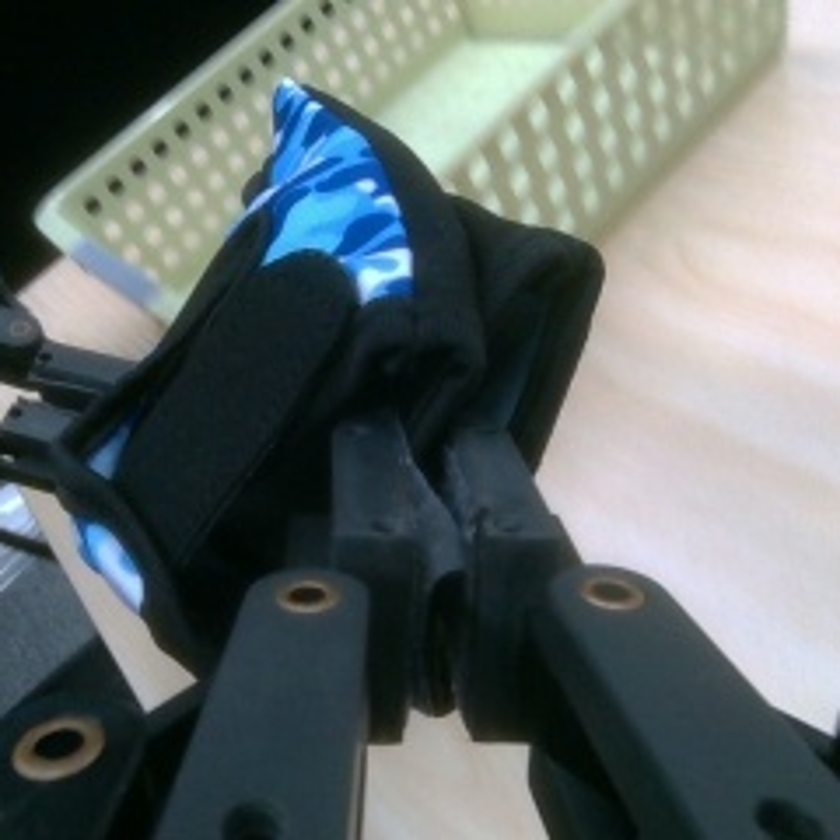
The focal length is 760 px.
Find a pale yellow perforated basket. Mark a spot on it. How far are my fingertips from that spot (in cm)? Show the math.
Where the fingertips would meet: at (401, 464), depth ≈ 11.2 cm
Pale yellow perforated basket: at (547, 96), depth ≈ 24.8 cm
Ahead = object depth − fingertip depth = 24.8 − 11.2 = 13.6 cm
Right of the fingertips ≈ 5.9 cm
Down from the fingertips ≈ -11.2 cm
Distance = √(ahead² + right² + down²) = √(13.6² + 5.9² + (-11.2)²) = 18.6 cm
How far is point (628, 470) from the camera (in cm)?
23.6
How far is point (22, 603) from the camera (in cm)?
149.1
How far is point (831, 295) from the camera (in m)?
0.242
